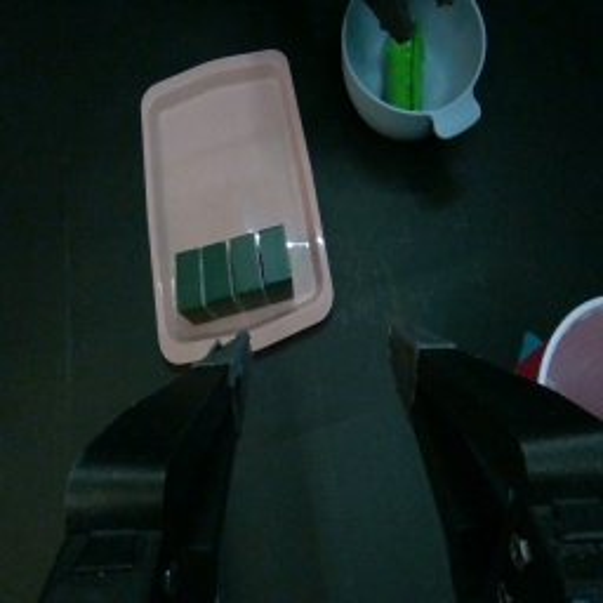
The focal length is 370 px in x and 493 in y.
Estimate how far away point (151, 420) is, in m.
0.086
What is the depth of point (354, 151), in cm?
34.5
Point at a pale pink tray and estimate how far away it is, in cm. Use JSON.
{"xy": [227, 154], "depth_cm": 33.8}
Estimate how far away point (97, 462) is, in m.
0.073
